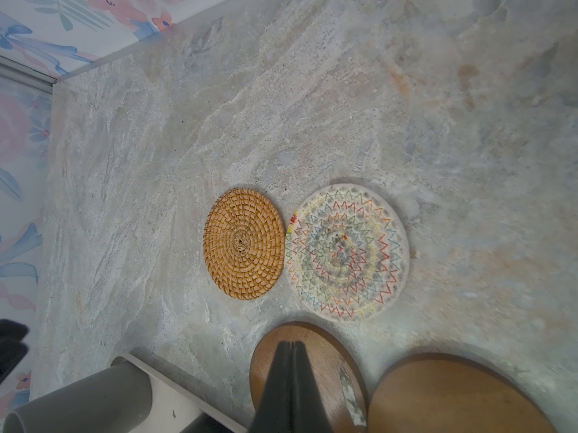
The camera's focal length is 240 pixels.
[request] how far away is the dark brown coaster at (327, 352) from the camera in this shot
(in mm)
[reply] 195 mm
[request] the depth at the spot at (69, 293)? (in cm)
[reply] 45.0 cm
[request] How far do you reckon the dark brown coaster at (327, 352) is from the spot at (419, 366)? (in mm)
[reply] 66 mm
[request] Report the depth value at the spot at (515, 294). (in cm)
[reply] 15.0 cm
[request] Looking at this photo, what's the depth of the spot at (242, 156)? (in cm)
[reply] 26.2 cm
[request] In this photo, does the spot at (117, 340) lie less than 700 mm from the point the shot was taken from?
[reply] Yes
